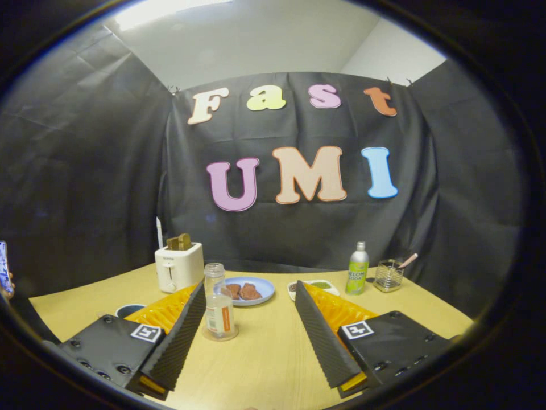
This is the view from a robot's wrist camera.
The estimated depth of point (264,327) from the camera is 35 cm.
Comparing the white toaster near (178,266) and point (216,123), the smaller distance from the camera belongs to the white toaster near (178,266).
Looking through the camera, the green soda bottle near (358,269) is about 48 cm away.
